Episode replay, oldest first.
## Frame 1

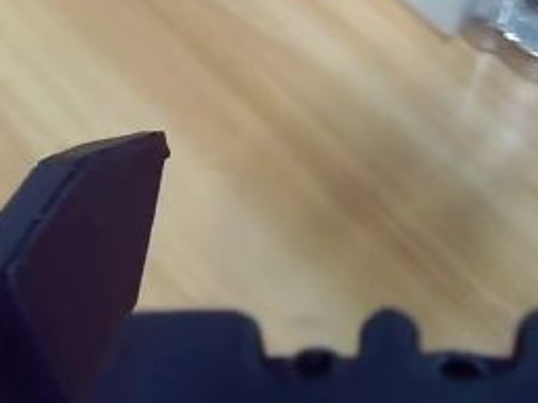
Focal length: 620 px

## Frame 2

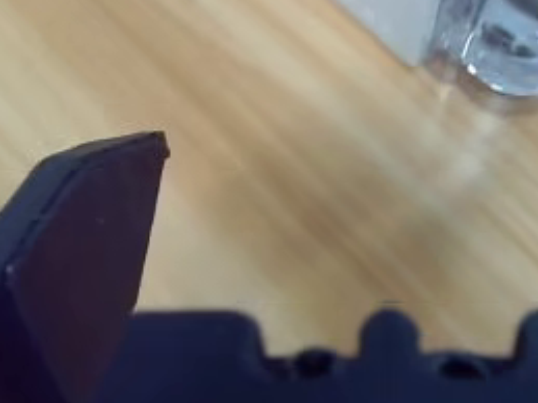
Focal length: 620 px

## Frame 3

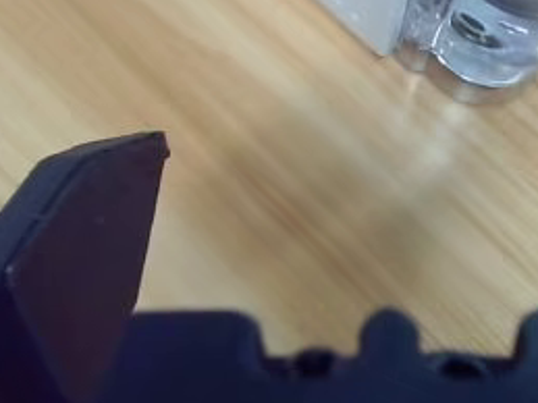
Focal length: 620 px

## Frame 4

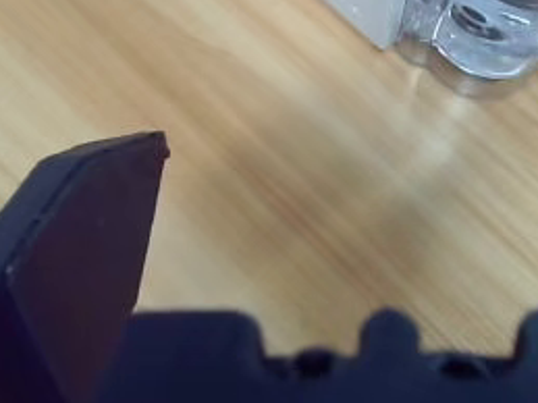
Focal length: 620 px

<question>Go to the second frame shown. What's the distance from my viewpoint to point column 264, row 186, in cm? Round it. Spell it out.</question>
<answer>thirty-two centimetres</answer>
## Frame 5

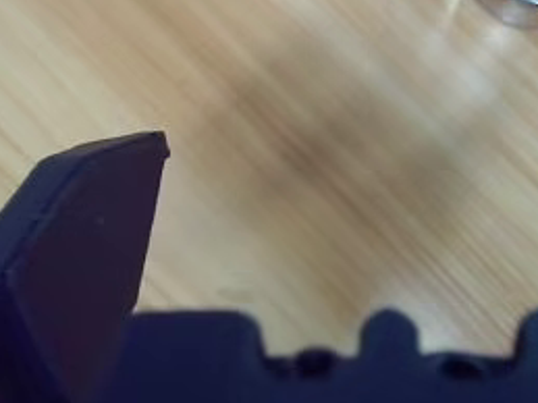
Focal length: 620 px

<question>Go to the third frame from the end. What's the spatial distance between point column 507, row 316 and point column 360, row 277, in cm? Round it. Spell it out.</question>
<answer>seven centimetres</answer>
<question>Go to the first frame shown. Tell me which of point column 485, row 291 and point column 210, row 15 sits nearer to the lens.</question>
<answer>point column 485, row 291</answer>
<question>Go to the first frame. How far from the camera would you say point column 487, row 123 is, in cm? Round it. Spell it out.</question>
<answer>twenty-nine centimetres</answer>
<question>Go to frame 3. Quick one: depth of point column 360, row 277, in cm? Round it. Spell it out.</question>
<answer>thirty centimetres</answer>
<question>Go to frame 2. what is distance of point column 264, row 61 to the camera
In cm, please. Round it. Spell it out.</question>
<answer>thirty-three centimetres</answer>
